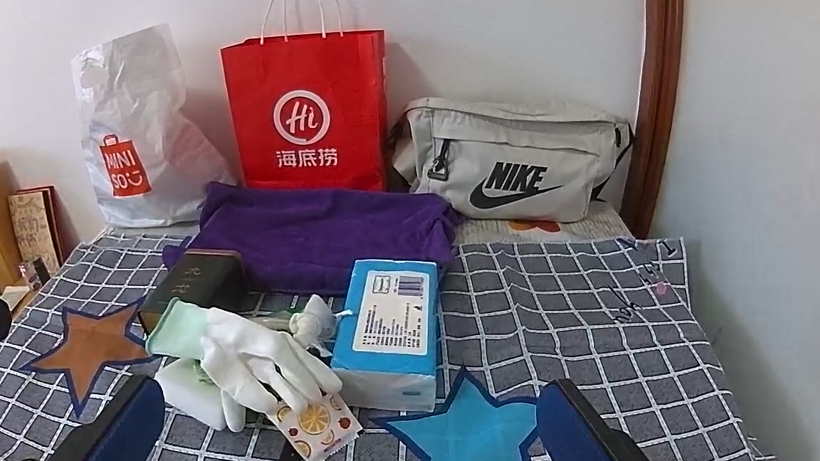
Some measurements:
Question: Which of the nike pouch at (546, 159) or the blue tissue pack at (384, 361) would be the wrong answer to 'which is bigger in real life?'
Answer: the blue tissue pack

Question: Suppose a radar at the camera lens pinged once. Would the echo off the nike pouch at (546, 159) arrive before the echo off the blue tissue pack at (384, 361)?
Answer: no

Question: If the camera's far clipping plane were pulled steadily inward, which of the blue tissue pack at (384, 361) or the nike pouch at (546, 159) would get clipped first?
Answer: the nike pouch

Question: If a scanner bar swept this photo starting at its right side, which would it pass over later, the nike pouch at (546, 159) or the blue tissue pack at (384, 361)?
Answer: the blue tissue pack

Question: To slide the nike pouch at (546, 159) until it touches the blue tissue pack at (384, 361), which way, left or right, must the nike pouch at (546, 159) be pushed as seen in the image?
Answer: left

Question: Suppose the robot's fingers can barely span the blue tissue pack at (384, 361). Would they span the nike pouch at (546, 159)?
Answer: no

